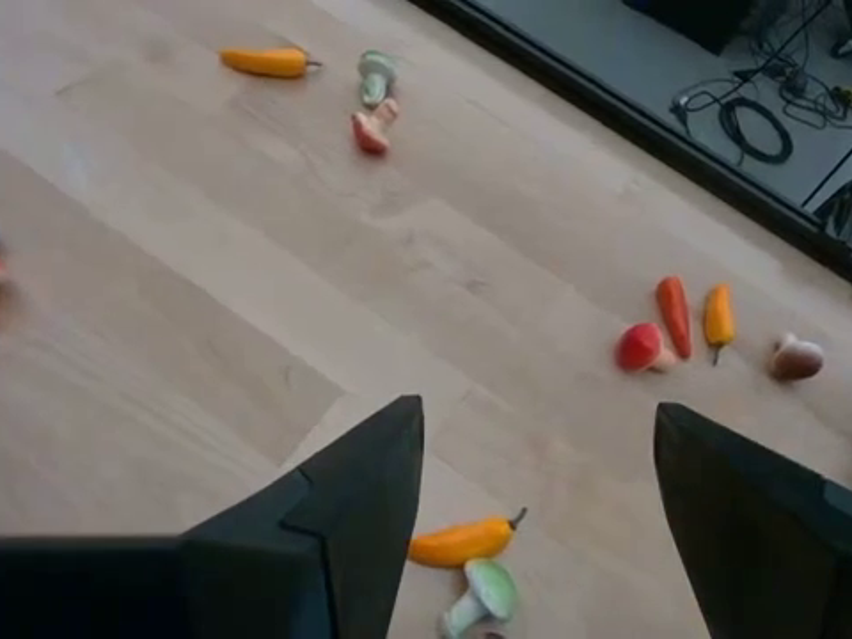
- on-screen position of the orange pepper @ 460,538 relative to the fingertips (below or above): Below
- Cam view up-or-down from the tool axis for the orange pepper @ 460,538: Down
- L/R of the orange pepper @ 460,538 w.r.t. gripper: Left
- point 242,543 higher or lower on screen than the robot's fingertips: Lower
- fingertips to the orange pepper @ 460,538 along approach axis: 11 centimeters
